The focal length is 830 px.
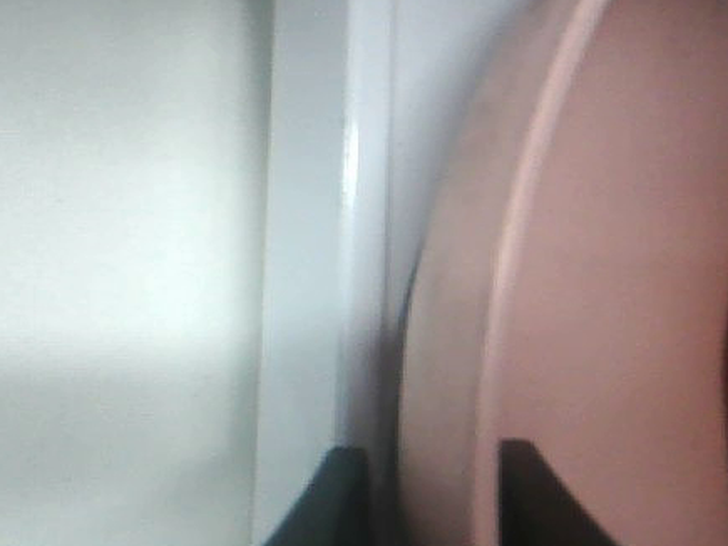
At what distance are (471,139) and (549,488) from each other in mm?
47

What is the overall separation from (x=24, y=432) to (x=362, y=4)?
8.8 centimetres

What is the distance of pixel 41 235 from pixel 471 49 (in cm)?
8.0

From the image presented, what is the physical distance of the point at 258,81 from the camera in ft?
0.541

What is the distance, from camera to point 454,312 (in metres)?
0.104

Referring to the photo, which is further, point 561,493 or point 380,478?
point 380,478

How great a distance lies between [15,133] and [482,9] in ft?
0.269

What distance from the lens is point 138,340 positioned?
0.152 m

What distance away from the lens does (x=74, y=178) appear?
0.479 feet

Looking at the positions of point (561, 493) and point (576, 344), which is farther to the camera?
point (576, 344)

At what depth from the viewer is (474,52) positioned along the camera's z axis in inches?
5.89

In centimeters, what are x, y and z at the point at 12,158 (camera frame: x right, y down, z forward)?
(-5.7, -1.8, 14.1)

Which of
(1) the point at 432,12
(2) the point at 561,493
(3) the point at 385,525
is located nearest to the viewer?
(2) the point at 561,493

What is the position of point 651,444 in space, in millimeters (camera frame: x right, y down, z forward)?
(55, 33, 156)

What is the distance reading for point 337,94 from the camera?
0.130 meters

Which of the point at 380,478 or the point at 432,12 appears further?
the point at 432,12

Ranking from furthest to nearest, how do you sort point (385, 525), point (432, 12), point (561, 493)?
point (432, 12) → point (385, 525) → point (561, 493)

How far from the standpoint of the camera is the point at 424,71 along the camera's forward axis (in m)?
0.146

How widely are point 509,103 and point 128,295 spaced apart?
0.079 metres

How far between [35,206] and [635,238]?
4.15 inches

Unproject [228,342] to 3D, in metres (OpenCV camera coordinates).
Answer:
(-0.026, 0.013, 0.161)

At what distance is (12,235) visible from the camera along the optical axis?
14.1 centimetres

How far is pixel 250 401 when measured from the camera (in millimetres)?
164
